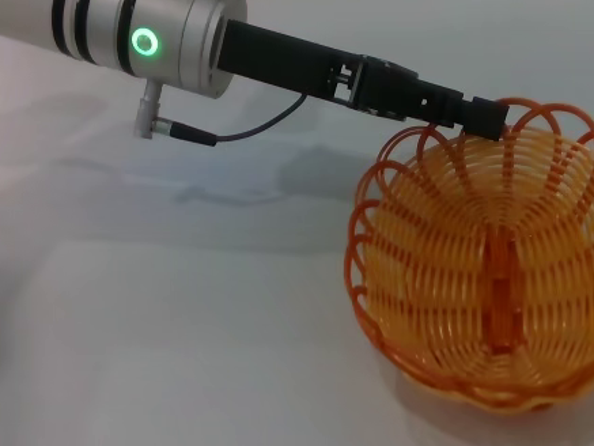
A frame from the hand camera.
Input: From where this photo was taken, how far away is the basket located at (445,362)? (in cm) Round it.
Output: Estimated at 34 cm.
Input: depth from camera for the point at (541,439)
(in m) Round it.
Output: The camera is 0.31 m from the point at (541,439).
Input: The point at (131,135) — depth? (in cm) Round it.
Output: It's roughly 56 cm from the lens.
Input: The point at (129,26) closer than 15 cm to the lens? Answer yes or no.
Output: No.
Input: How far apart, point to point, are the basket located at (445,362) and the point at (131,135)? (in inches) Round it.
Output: About 12 in.
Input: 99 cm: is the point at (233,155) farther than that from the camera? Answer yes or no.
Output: No.
